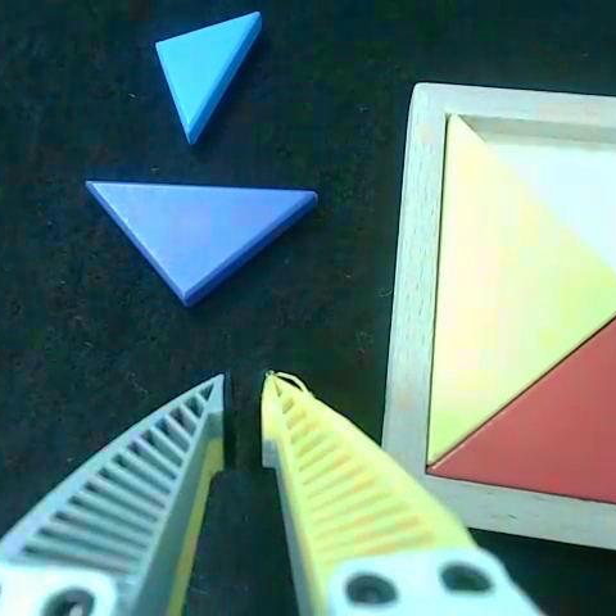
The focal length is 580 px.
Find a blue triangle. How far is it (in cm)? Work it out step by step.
Pixel: (196, 234)
Edge pixels: (196, 301), (201, 187)
Size in the image = √((201 − 196)² + (301 − 187)²) = 114 px
True size ≈ 3.2 cm
Distance from the camera = focal length × true size / size in the image = 580 × 3.2 / 114 = 16.3 cm
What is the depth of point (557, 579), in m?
0.136
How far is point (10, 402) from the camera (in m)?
0.157
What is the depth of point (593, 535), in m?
0.135
